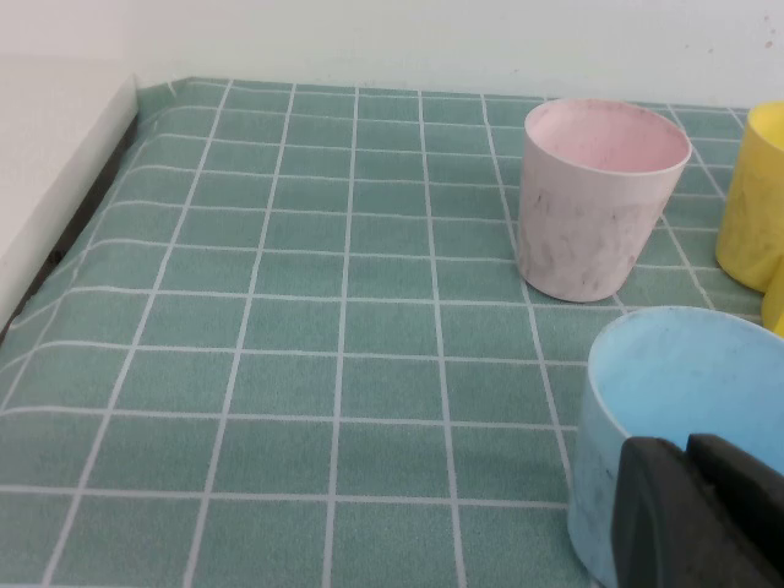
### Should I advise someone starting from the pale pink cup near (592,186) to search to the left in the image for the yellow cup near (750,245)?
no

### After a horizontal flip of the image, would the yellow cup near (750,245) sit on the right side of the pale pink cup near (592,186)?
no

